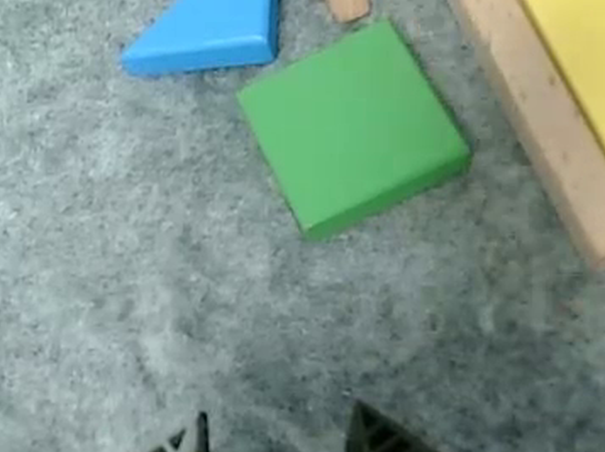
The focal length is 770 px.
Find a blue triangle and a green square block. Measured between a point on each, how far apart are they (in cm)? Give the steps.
Blue triangle: pixel (222, 22), depth ~ 16.2 cm
Green square block: pixel (355, 129), depth ~ 15.1 cm
Gap in the image plane ~ 3.6 cm
Depth gap = 16.2 - 15.1 = 1.1 cm
Total distance = sqrt(gap in the image plane**2 + depth gap**2) = sqrt(3.6**2 + 1.1**2) = 3.8 cm
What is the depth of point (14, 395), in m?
0.16
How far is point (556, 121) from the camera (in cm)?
14.0
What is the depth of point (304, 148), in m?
0.15
